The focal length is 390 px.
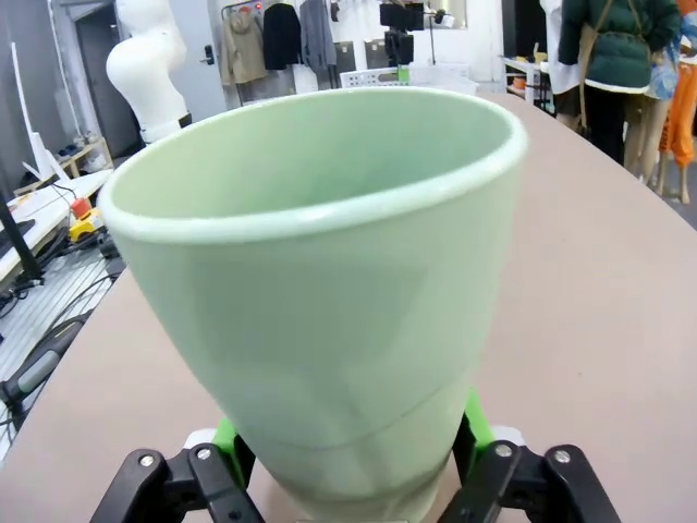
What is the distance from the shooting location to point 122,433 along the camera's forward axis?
200 millimetres

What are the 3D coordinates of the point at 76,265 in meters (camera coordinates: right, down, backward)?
(-0.567, -0.021, -0.684)

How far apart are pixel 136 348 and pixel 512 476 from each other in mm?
264

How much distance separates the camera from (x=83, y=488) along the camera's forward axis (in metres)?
0.167

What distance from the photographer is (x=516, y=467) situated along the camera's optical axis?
93 mm

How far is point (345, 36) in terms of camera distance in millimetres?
3179

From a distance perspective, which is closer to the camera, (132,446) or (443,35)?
(132,446)

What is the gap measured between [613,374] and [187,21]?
3998mm

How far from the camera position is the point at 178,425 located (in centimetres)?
20.4

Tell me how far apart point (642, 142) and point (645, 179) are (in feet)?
0.691

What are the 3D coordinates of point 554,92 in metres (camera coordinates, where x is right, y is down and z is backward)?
(1.154, -1.035, -1.860)

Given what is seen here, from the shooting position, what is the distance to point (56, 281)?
645 mm

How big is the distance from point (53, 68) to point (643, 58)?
3.950m

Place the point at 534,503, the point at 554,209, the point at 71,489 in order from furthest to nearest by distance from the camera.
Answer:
the point at 554,209, the point at 71,489, the point at 534,503

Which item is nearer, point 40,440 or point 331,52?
point 40,440

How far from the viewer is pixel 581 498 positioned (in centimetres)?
7.5

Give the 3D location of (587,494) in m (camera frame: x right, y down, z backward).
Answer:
(0.059, 0.055, -0.076)

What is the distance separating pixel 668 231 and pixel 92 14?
495.1 cm

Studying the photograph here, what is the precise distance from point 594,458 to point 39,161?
1072 mm

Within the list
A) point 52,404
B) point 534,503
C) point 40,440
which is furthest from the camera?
point 52,404

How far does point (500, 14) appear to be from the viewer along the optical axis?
3.065 m

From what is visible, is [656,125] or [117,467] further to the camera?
[656,125]

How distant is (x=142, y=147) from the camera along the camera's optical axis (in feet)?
14.313
